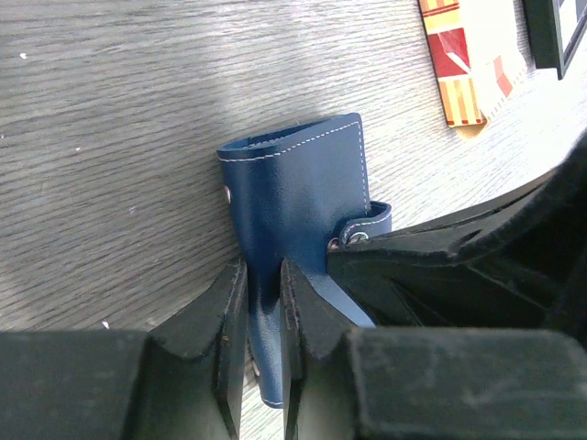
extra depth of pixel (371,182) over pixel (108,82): 95 millimeters
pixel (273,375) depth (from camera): 157 millimeters
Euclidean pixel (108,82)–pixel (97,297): 64 millimeters
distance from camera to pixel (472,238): 99 millimeters
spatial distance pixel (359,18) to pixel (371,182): 77 millimeters
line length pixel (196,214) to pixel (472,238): 87 millimeters
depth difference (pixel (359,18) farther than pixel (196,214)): 46 millimeters
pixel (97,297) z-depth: 117 millimeters
